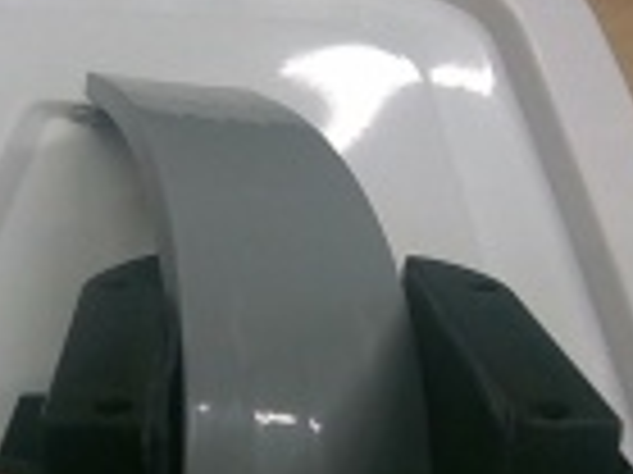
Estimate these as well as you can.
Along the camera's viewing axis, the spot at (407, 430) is 9 cm out.
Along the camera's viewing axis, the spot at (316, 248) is 10 cm out.
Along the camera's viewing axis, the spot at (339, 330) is 9 cm out.
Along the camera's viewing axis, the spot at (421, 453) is 9 cm out.
